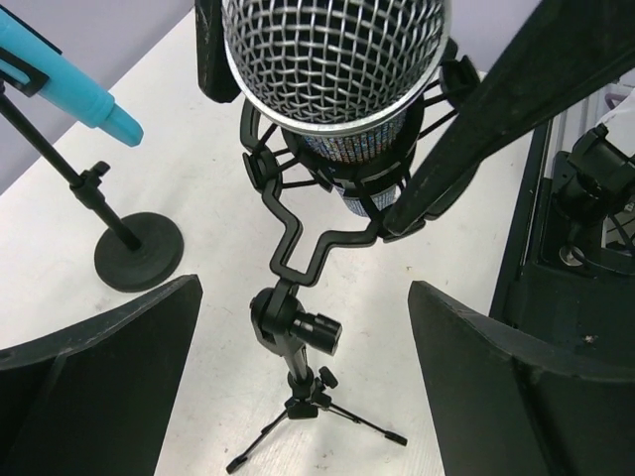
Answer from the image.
Measured in 3D, the distance from pixel column 509, row 75 to pixel column 523, row 216 is 52.6 centimetres.
Measured in 3D, the distance from pixel column 16, row 198 to pixel column 70, row 372 is 64.6 centimetres.
Measured in 3D, the distance from pixel column 481, row 338 to pixel column 507, row 382 is 1.6 centimetres.
Measured from the camera, pixel column 16, row 198 is 57.4 centimetres away.
Of pixel column 481, row 338 and pixel column 523, row 216, the shallower in depth is pixel column 481, row 338.
